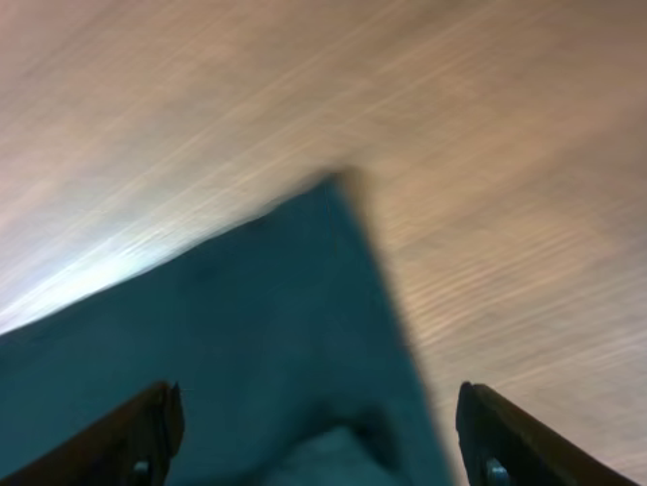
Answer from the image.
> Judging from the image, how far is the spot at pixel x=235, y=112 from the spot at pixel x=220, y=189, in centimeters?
4.7 cm
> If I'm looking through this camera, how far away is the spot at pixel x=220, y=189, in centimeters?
26.4 cm, roughly.
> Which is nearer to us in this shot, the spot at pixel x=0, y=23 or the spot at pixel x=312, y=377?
The spot at pixel x=312, y=377 is in front.
